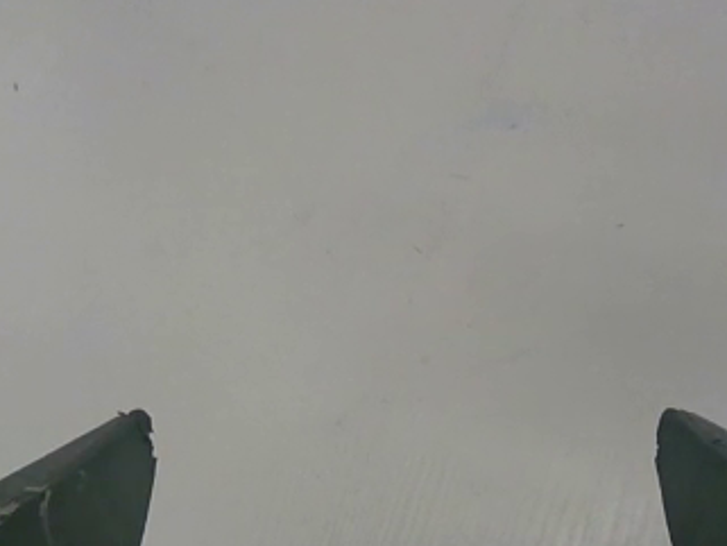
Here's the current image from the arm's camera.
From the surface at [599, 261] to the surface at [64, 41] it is 361 mm.
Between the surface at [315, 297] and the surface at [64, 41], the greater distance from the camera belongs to the surface at [64, 41].
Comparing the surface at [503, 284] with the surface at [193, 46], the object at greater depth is the surface at [193, 46].
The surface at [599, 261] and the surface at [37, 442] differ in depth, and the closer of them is the surface at [599, 261].
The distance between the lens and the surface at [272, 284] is 460 mm.
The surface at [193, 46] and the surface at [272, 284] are 164 mm apart.
